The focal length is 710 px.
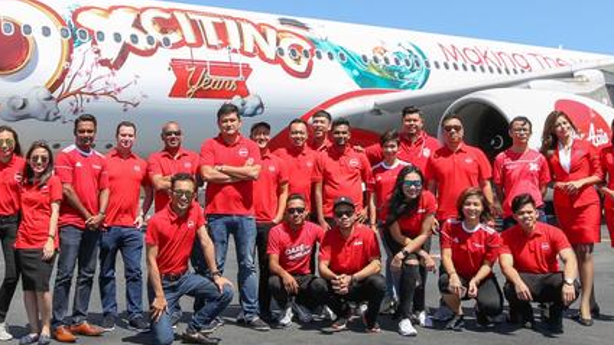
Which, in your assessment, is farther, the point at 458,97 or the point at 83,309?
the point at 458,97

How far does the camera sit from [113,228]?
205 inches

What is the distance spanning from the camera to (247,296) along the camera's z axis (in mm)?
5190

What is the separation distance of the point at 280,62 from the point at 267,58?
0.27 metres

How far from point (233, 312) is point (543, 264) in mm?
2412

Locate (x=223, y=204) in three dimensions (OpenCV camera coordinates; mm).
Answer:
(-646, 244, 5494)

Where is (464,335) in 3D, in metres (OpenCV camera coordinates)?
(1.06, 1.10, 4.85)

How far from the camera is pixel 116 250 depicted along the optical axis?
5.24m

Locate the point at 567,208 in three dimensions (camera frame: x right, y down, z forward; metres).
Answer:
(2.01, 0.28, 5.55)

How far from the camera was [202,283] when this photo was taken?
484 cm

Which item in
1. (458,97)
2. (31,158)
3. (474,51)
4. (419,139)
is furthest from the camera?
(474,51)

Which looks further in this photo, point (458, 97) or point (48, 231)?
point (458, 97)

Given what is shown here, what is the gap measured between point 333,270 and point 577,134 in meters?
2.54

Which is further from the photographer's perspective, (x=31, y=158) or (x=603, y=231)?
(x=603, y=231)

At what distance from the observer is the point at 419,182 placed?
17.3ft

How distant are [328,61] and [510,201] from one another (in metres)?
7.34

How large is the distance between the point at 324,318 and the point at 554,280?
169 centimetres

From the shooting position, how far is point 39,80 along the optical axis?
374 inches

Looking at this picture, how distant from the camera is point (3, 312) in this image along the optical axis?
4.75m

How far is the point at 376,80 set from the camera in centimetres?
1306

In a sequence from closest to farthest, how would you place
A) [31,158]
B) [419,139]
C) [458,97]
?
[31,158]
[419,139]
[458,97]

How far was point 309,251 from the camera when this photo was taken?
535 cm

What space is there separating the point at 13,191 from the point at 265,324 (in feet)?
6.50
